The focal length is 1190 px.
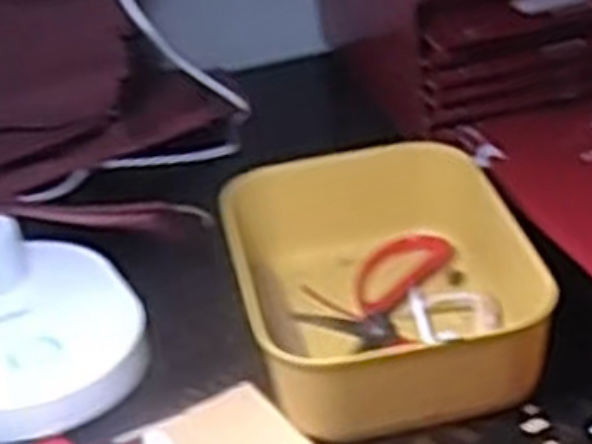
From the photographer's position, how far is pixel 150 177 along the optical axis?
844 mm

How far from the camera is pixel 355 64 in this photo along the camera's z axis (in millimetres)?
1007

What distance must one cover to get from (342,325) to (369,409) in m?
0.094

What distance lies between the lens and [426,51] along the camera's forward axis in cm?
74.1

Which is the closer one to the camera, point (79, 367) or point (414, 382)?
point (414, 382)

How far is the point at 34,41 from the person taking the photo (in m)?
0.775

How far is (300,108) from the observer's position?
39.01 inches

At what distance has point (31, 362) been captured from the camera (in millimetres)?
597

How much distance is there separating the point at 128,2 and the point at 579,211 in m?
0.277

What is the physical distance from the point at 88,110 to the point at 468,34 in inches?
9.79

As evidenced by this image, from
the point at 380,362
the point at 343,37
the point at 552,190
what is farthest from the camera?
the point at 343,37

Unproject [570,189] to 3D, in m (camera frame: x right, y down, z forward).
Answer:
(0.158, -0.019, 0.678)

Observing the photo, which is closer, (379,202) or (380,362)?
(380,362)

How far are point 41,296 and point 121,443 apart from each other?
111 mm

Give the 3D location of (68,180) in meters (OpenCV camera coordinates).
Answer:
(-0.151, -0.027, 0.810)

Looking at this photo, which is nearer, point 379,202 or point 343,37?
point 379,202

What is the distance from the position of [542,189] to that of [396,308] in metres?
0.121

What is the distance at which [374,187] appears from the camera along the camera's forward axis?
675mm

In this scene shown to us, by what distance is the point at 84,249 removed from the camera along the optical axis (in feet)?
2.242

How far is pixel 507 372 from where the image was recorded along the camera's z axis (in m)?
0.539

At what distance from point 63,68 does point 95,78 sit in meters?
0.020

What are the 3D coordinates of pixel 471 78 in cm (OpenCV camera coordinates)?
(11.3, -9.2, 76.5)

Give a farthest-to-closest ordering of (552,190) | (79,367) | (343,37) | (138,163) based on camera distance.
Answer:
(343,37), (138,163), (552,190), (79,367)
